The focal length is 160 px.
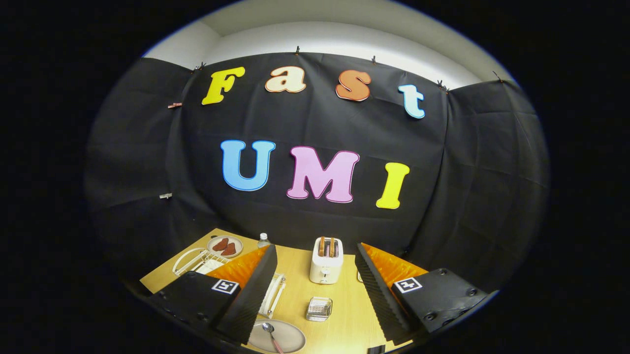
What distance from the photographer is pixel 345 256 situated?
0.79 m

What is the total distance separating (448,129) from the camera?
0.73 metres

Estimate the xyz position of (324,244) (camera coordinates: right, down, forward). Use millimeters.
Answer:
(23, 303, 651)

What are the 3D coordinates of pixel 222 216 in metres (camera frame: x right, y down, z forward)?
(-0.616, 0.239, 0.879)

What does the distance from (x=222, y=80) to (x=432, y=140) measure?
1.38 meters

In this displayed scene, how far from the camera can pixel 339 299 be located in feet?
1.55

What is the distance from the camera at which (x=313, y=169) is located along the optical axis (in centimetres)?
81.0

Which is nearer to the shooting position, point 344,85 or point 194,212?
point 344,85

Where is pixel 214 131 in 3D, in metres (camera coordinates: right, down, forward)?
(-0.603, -0.344, 0.743)

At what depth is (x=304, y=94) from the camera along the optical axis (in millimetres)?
715

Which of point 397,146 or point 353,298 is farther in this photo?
point 397,146

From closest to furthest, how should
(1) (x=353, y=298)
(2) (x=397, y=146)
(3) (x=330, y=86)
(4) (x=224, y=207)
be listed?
(1) (x=353, y=298) → (3) (x=330, y=86) → (2) (x=397, y=146) → (4) (x=224, y=207)

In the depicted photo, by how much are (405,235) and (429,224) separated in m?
0.19

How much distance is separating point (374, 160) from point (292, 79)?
2.235 ft

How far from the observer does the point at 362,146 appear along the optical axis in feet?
2.58

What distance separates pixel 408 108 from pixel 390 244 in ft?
3.23

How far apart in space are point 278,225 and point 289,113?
0.71 meters

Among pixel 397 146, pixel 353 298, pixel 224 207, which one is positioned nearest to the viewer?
pixel 353 298

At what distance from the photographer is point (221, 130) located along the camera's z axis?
744 mm

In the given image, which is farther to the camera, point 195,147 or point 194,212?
point 194,212

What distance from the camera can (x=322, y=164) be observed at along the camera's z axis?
80.9cm

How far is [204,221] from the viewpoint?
0.88 m

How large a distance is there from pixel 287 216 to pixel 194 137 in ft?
2.68
